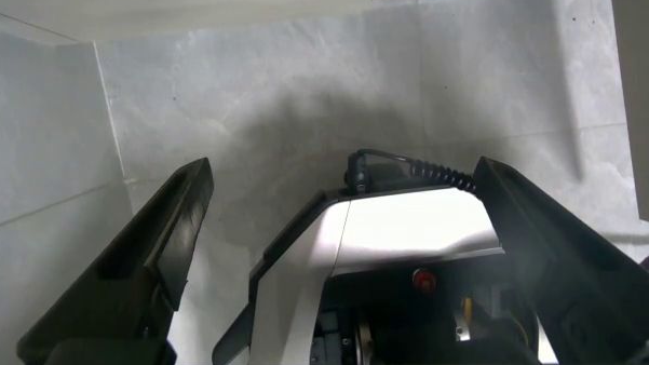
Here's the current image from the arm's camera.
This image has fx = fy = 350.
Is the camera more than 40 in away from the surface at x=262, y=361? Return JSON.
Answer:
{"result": false}
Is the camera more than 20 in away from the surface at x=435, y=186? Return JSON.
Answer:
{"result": false}
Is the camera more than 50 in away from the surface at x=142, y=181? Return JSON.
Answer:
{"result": false}
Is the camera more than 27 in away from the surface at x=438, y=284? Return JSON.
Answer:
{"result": false}
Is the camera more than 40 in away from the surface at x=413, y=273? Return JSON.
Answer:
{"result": false}
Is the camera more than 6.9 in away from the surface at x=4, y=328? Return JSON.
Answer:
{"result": true}
